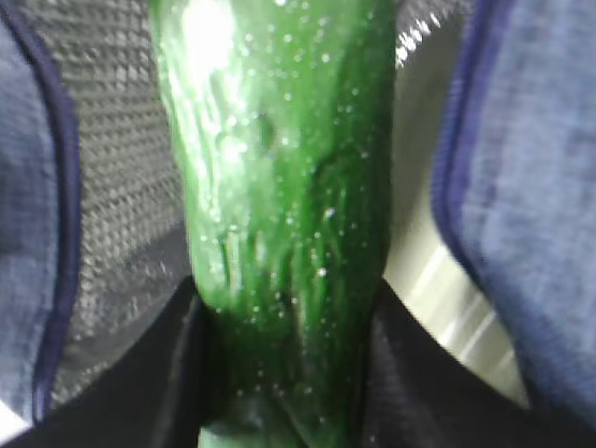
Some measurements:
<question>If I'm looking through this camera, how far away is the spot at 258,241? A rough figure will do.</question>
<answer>86 millimeters.</answer>
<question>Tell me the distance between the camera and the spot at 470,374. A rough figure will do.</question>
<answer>81 millimeters.</answer>
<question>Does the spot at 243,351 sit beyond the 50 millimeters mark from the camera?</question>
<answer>Yes.</answer>
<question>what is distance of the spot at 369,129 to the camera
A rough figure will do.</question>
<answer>83 millimeters.</answer>
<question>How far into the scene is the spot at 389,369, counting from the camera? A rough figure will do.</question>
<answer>83 millimeters.</answer>
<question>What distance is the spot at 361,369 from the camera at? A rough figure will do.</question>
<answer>99 millimeters.</answer>
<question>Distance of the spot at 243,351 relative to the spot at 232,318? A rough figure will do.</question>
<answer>7 millimeters.</answer>
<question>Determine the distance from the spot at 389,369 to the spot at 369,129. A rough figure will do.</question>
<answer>37 millimeters.</answer>
